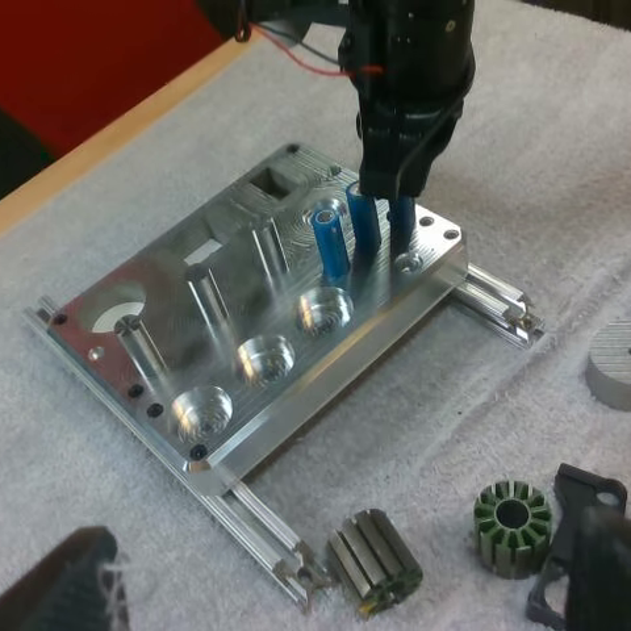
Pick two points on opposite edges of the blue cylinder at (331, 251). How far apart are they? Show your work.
True span: about 5.0 cm
Endpoints: (323, 205), (336, 277)
Span in the image = sqrt((336 - 323)^2 + (277 - 205)^2) = 73 px
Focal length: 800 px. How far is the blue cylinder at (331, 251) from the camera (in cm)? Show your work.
Distance = focal length * true span / span in the image = 800 * 5.0 / 73 = 54.8 cm
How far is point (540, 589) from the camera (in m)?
0.43
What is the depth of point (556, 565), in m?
0.44
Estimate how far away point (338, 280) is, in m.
0.53
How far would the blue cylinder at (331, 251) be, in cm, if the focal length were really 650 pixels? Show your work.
Distance = focal length * true span / span in the image = 650 * 5.0 / 73 = 44.5 cm
